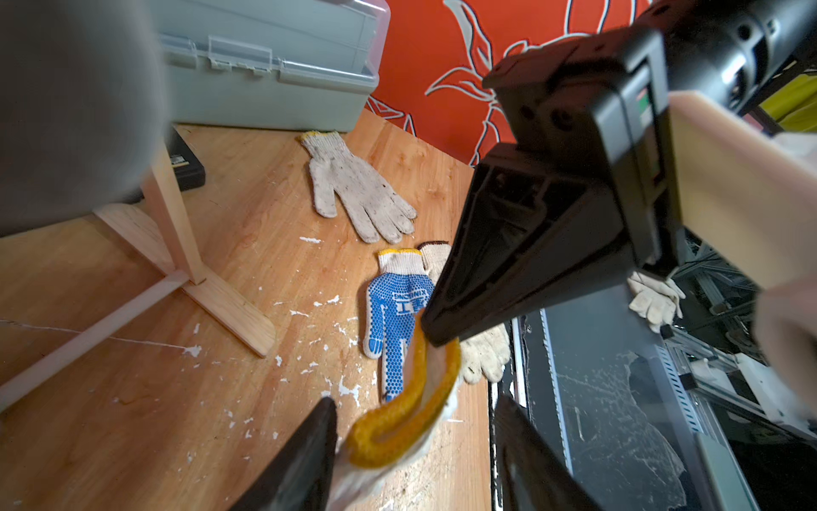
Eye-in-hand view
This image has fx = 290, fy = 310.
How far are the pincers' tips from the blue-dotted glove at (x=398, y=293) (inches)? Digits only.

12.3

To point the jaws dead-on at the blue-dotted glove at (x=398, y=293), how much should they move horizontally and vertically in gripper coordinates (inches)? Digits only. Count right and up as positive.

(-0.8, -5.9)

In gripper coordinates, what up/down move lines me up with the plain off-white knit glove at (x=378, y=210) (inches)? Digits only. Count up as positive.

-3.0

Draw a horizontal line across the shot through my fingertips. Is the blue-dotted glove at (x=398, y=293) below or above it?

Above

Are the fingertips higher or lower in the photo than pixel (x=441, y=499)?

Higher

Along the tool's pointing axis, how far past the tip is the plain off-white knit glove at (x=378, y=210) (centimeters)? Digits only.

38.9

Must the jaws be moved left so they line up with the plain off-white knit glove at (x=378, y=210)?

Yep

